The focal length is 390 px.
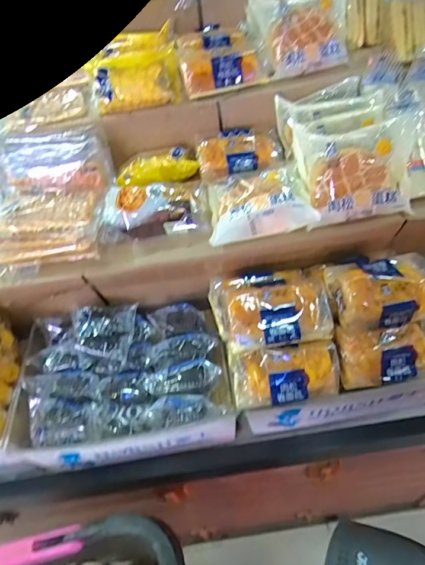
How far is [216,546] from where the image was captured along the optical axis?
3.748ft

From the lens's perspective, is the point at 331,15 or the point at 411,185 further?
the point at 331,15

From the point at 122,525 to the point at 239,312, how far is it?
0.940 ft

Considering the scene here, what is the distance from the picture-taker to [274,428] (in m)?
0.565

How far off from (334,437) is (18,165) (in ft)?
2.073

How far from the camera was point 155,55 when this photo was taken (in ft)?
1.912

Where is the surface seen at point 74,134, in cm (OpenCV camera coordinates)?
(-20.9, -22.6, 58.4)

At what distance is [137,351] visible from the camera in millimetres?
576

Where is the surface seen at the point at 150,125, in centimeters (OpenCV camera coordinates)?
(-9.9, -25.0, 60.4)

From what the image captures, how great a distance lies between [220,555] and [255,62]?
4.090ft

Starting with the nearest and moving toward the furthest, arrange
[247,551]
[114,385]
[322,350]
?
1. [322,350]
2. [114,385]
3. [247,551]

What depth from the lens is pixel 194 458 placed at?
0.611 metres

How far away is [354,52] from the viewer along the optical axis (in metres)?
0.667

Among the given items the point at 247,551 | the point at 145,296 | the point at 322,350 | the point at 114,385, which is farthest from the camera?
the point at 247,551

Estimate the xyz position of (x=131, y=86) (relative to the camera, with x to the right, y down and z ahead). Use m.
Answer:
(-0.124, -0.300, 0.580)

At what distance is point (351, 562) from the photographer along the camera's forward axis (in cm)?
26.5

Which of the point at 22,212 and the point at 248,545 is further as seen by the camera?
the point at 248,545

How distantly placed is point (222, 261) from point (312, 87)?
12.98 inches

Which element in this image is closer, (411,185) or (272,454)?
(411,185)

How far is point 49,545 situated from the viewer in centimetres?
47.5

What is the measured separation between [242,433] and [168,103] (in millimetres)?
523

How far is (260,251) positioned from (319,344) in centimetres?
14.5

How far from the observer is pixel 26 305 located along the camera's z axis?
1.884 ft
